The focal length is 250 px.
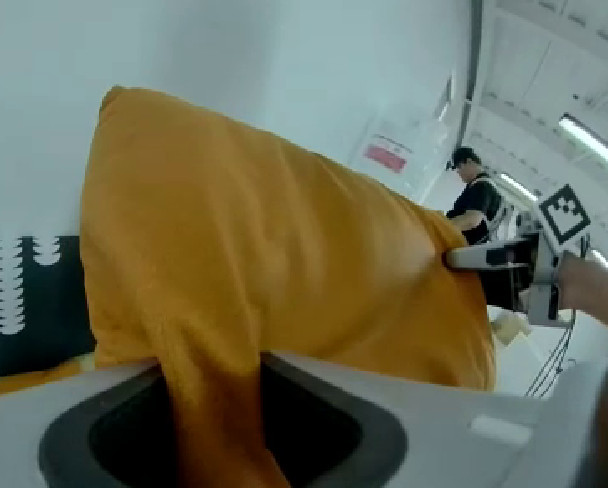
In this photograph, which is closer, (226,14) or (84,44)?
(84,44)

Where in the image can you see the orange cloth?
(221, 480)

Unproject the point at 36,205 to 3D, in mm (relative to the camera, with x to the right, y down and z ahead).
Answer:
(-419, -61, 253)

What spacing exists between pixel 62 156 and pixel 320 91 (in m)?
0.69

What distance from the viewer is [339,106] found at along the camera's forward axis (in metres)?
0.82

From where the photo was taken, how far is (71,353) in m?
0.33

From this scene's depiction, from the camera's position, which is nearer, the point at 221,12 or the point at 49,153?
the point at 49,153

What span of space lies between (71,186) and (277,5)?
557 mm

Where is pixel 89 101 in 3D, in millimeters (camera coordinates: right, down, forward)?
(-306, -222, 254)

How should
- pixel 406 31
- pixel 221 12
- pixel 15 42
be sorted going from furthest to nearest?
pixel 406 31 → pixel 221 12 → pixel 15 42

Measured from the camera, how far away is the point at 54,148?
24.2cm

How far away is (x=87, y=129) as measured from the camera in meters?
0.28

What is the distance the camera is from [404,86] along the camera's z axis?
45.99 inches

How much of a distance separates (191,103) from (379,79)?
836 millimetres

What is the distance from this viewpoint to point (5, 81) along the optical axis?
0.452 feet

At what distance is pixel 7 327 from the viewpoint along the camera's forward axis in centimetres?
21.8

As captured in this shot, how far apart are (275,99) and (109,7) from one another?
0.42 m

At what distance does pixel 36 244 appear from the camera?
263mm
